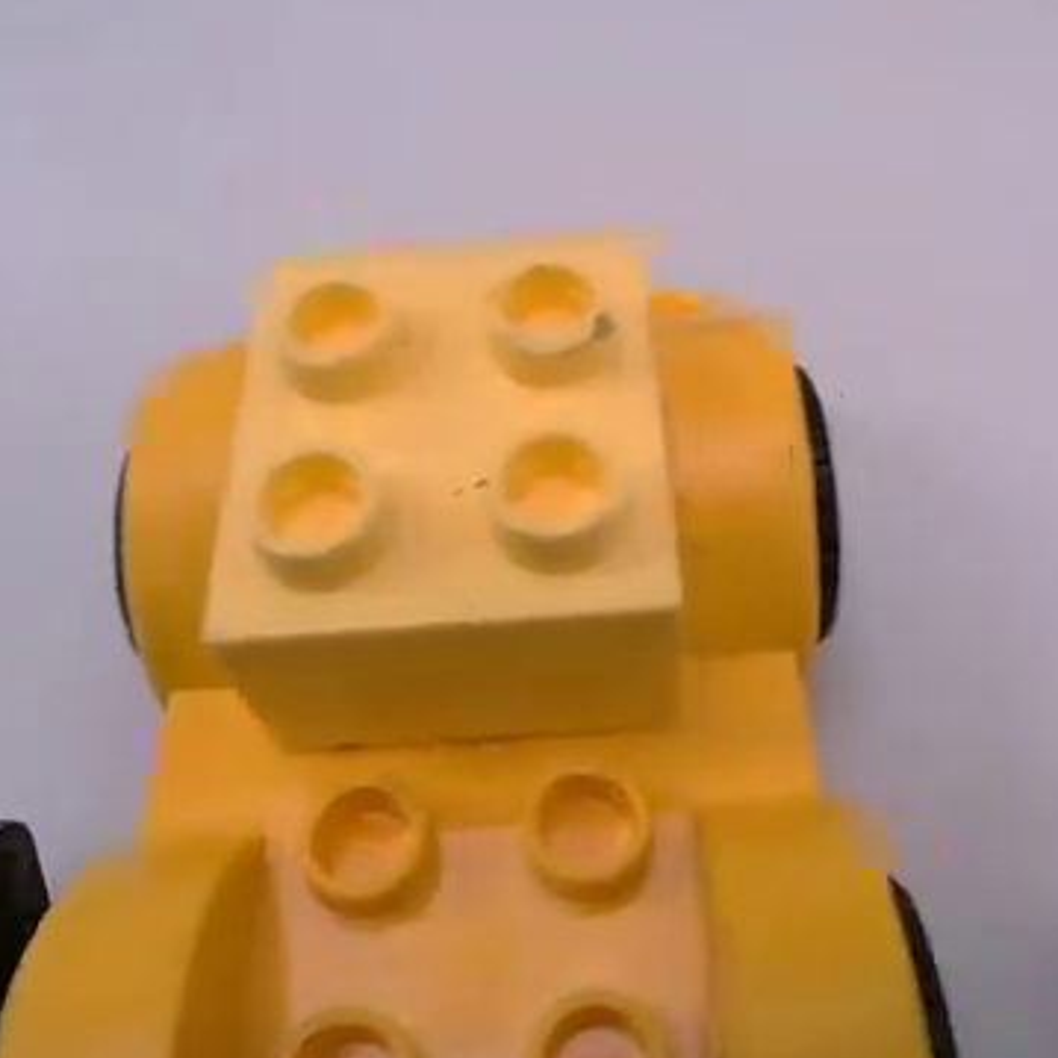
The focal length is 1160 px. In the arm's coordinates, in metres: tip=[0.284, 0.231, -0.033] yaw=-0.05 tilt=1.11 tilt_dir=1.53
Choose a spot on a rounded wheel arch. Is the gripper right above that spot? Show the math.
Rounded wheel arch: at (116, 1006)
Spot straight below the gripper: (616, 882)
Gap right in the picture ~ -0.029 m
Gap up in the picture ~ -0.013 m
Picture right, in the arm's axes = (cos(yaw), sin(yaw)) = (cos(-0.05), sin(-0.05)) = (0.999, -0.050)
Picture up, in the arm's axes = (-sin(yaw), cos(yaw)) = (0.050, 0.999)
Move = gap right * picture right + gap up * picture up = -0.029 * (0.999, -0.050) + (-0.013) * (0.050, 0.999) = (-0.030, -0.012) m
Goal = tip + move = (0.284, 0.231) + (-0.030, -0.012) = (0.254, 0.219) m
Distance to move = sqrt((-0.030)**2 + (-0.012)**2) = 0.032 m
Lined up (within 0.02 m)? 0.032 >= 0.02, so no
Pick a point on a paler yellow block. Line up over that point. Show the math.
Paler yellow block: at (440, 478)
Spot straight below the gripper: (616, 882)
Gap right in the picture ~ -0.012 m
Gap up in the picture ~ 0.019 m
Picture right, in the arm's axes = (cos(yaw), sin(yaw)) = (cos(-0.05), sin(-0.05)) = (0.999, -0.050)
Picture up, in the arm's axes = (-sin(yaw), cos(yaw)) = (0.050, 0.999)
Move = gap right * picture right + gap up * picture up = -0.012 * (0.999, -0.050) + 0.019 * (0.050, 0.999) = (-0.011, 0.020) m
Goal = tip + move = (0.284, 0.231) + (-0.011, 0.020) = (0.273, 0.251) m
Distance to move = sqrt((-0.011)**2 + 0.020**2) = 0.023 m
Lined up already (within 0.02 m)? 0.023 >= 0.02, so no
